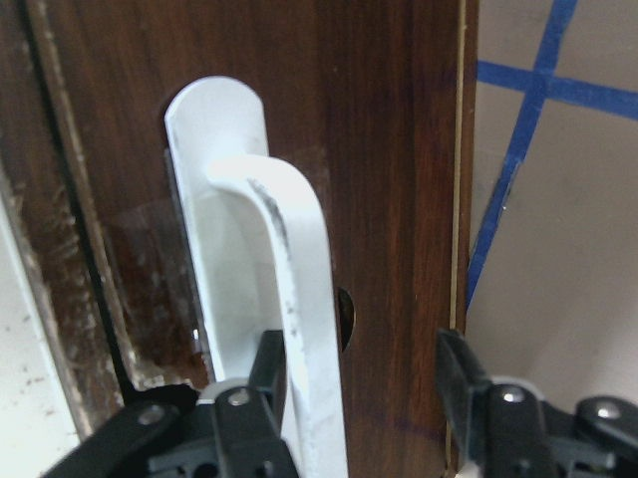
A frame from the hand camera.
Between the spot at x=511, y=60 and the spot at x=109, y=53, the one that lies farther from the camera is the spot at x=511, y=60.
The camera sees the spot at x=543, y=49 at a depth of 20.6 cm.
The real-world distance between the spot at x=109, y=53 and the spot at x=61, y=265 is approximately 5.3 cm.
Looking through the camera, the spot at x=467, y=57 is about 22.3 cm away.
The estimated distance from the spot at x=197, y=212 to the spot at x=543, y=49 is 17.1 cm.
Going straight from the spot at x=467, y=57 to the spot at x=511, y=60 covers 2.0 cm.
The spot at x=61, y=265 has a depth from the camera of 11.7 cm.
